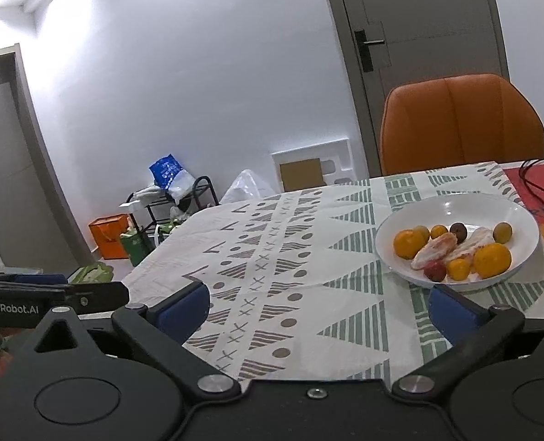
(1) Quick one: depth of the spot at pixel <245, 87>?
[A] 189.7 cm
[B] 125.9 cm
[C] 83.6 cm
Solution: [A] 189.7 cm
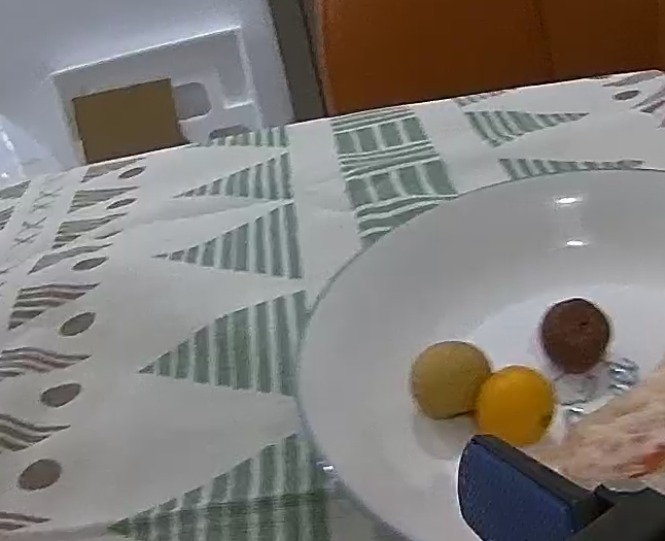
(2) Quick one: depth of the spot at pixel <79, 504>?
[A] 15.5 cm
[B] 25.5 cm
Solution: [B] 25.5 cm
